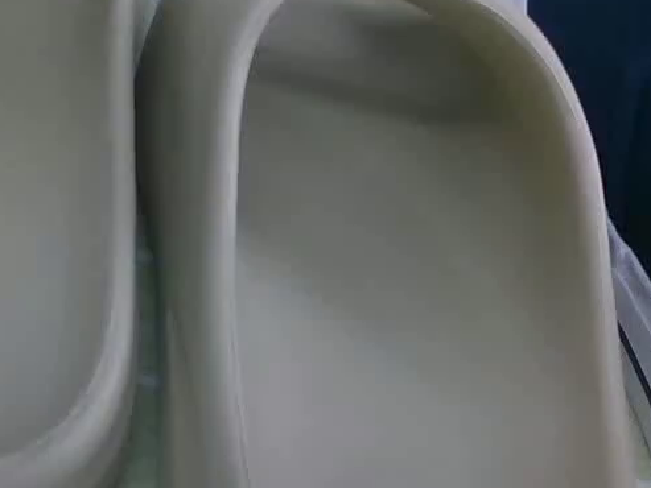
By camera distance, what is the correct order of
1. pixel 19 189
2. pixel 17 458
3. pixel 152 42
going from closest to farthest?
pixel 17 458 < pixel 19 189 < pixel 152 42

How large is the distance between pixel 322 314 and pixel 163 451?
0.161ft

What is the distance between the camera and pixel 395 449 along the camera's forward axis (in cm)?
24.2

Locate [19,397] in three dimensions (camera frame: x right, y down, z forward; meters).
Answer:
(-0.057, 0.028, 0.216)

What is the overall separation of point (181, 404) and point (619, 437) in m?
0.09

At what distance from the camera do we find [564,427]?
24.7cm

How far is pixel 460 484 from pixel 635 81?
127 mm

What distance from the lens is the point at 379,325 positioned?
264mm

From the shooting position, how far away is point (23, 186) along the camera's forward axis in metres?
0.26

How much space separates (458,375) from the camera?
0.848 ft

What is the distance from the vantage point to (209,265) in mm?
229

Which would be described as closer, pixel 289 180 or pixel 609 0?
pixel 289 180

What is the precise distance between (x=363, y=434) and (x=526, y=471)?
3.3 cm

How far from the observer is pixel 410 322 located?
10.49 inches

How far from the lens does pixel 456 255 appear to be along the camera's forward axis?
0.28 meters

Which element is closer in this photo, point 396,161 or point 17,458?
point 17,458

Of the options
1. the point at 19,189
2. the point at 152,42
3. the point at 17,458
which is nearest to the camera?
the point at 17,458

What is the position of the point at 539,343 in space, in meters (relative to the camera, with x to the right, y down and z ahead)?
(0.046, 0.022, 0.261)

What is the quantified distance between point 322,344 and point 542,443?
49 mm

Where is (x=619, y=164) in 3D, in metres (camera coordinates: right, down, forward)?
(0.073, -0.020, 0.309)

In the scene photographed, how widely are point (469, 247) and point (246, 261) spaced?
0.06m

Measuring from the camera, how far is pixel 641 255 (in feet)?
0.97

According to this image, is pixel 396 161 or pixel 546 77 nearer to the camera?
pixel 546 77
